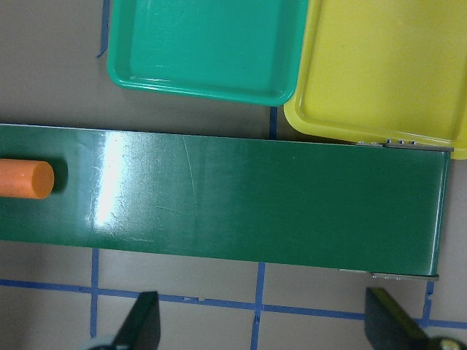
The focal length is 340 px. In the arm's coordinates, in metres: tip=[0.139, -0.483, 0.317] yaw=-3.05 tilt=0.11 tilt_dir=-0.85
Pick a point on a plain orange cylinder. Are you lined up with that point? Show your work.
Plain orange cylinder: at (25, 179)
Spot straight below the gripper: (259, 218)
Error right in the image ≈ -0.271 m
Error up in the image ≈ 0.053 m
Image right, in the arm's axes = (cos(yaw), sin(yaw)) = (cos(-3.05), sin(-3.05)) = (-0.996, -0.091)
Image up, in the arm's axes = (-sin(yaw), cos(yaw)) = (0.091, -0.996)
Move = error right × image right + error up × image up = -0.271 × (-0.996, -0.091) + 0.053 × (0.091, -0.996) = (0.275, -0.028) m
Goal = tip + move = (0.139, -0.483) + (0.275, -0.028) = (0.414, -0.511) m
Distance to move = √(0.275² + (-0.028)²) = 0.276 m
Lined up (within 0.02 m)? 0.276 ≥ 0.02, so no
